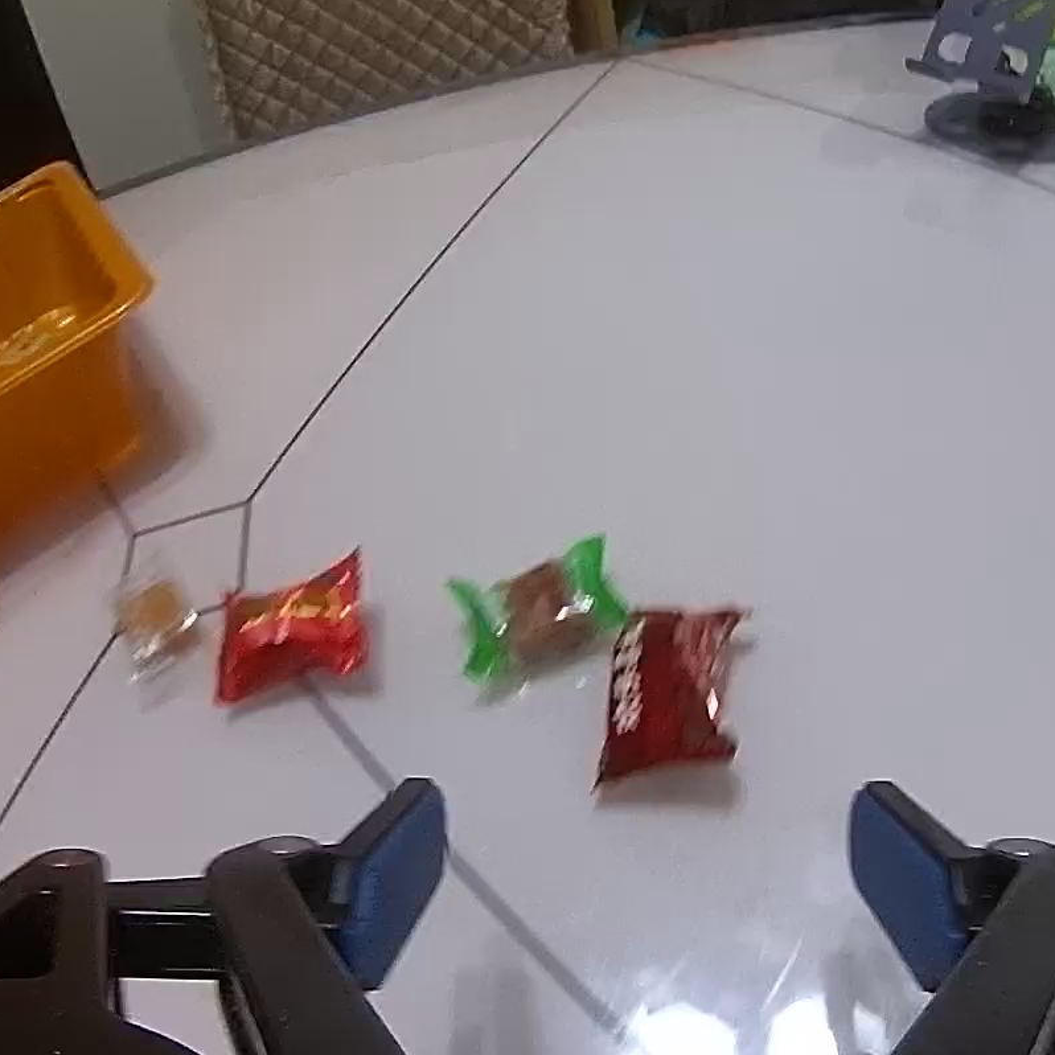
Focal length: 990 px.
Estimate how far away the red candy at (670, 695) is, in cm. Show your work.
Physical size ≈ 2.6 cm
Edges: (609, 692), (721, 699)
Size in pixels = √((721 - 609)² + (699 - 692)²) = 112 px
Distance = focal length · physical size / size in pixels = 990 · 2.6 / 112 = 23.0 cm
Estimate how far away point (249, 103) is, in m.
1.015
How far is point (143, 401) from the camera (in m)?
0.365
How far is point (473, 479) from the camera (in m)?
0.306
